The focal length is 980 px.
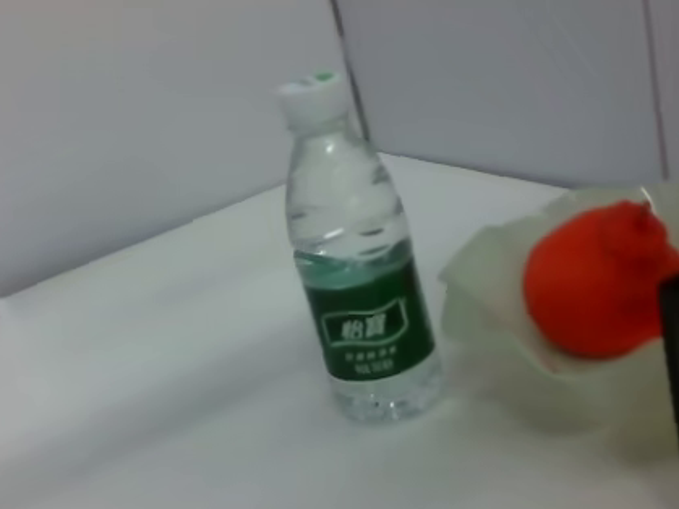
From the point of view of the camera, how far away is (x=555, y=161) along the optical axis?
2.574ft

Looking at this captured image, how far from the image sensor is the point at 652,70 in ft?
2.17

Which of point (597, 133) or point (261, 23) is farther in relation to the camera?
point (261, 23)

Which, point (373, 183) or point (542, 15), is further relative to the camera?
point (542, 15)

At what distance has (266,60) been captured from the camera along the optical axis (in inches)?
38.33

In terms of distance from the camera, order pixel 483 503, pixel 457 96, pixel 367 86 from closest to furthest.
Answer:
pixel 483 503 → pixel 457 96 → pixel 367 86

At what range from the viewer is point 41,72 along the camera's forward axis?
882 millimetres

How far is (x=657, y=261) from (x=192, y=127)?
0.56 meters

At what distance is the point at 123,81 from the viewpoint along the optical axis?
91.6 cm

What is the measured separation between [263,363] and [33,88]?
0.41 meters

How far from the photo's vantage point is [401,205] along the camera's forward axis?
0.49 meters

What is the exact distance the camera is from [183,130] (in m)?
0.95

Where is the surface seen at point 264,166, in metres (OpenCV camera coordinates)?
(-0.076, -0.090, 1.000)

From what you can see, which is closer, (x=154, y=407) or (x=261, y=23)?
(x=154, y=407)

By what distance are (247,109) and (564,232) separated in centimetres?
51.3

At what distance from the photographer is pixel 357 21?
96.7 centimetres

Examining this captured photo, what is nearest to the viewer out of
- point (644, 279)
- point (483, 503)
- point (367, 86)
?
point (483, 503)

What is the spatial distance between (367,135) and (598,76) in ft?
1.23

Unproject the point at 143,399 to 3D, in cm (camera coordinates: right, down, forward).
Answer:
(-12.4, 9.2, 61.4)

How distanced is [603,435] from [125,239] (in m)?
0.61

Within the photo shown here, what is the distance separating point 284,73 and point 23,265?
0.32 metres

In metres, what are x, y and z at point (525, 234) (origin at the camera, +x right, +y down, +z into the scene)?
(0.107, -0.011, 0.569)

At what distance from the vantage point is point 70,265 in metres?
0.94
